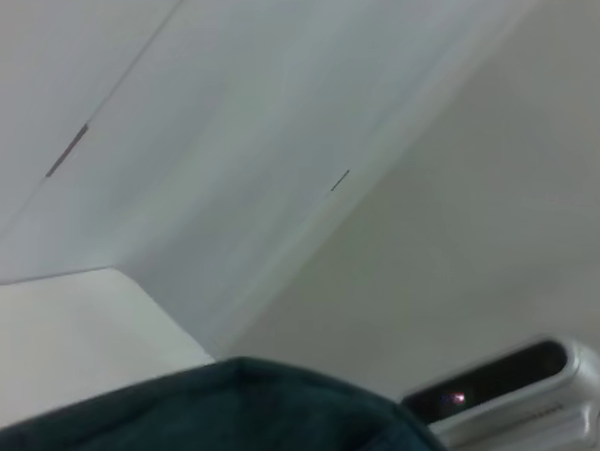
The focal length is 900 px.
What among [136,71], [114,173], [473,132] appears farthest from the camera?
[473,132]

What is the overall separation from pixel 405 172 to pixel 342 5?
35.25 inches

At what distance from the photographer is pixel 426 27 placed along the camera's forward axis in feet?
3.421

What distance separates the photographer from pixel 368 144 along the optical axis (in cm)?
129.8

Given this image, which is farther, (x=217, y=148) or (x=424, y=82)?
(x=424, y=82)

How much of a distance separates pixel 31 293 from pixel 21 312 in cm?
3.3

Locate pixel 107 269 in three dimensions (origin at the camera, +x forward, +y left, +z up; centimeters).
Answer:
(78.9, 17.0, -3.9)

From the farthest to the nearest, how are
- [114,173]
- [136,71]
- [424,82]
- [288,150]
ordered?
1. [424,82]
2. [288,150]
3. [114,173]
4. [136,71]

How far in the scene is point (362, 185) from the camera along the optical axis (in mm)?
1544

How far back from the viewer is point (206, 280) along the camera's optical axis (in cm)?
113.2

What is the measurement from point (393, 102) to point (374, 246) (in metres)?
0.494

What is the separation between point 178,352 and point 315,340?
3.140 ft

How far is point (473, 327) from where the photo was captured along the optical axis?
5.420ft

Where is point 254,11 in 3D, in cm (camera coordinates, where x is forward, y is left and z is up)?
(63.0, 3.1, 14.8)

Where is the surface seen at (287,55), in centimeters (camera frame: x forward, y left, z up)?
(74.7, 1.0, 14.0)

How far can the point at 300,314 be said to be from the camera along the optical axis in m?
1.706

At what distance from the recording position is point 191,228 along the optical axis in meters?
0.902

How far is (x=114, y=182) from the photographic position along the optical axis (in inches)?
26.00

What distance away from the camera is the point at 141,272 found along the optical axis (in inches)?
34.85

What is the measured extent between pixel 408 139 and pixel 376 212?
16.2 cm

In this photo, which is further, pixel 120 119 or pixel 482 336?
pixel 482 336

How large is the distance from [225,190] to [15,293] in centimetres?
29.3

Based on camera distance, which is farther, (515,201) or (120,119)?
(515,201)
